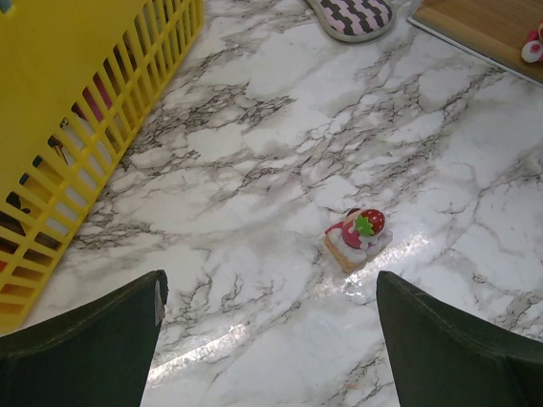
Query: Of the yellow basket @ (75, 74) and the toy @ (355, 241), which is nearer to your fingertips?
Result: toy
